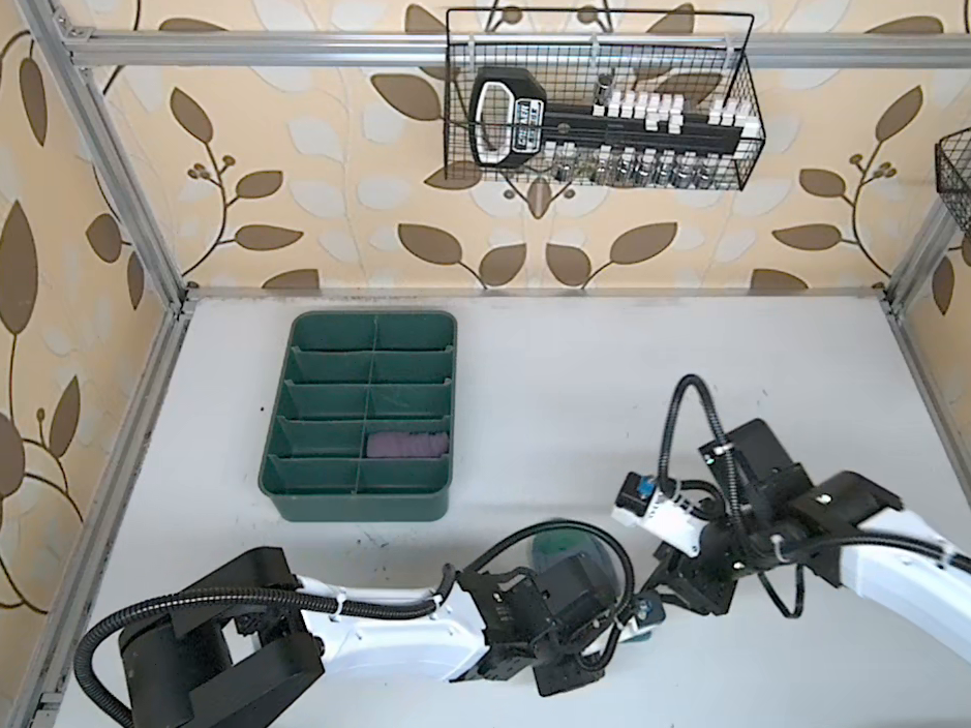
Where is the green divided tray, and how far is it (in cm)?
(364, 372), 104.8 cm
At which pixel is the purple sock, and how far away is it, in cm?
(385, 444), 98.2 cm
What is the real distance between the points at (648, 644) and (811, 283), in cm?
68.9
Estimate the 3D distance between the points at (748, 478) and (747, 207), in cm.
60.5
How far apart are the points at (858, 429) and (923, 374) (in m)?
0.21
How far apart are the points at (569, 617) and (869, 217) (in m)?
0.83
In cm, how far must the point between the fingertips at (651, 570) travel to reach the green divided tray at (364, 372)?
46.6
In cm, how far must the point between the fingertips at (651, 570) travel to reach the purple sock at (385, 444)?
37.0
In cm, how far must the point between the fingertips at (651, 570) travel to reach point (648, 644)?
9.9
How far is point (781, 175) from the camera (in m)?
1.08
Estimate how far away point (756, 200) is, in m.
1.13
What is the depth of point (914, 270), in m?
1.19
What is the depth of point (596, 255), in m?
1.21
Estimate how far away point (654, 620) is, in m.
0.74
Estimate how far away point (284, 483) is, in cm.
98.9
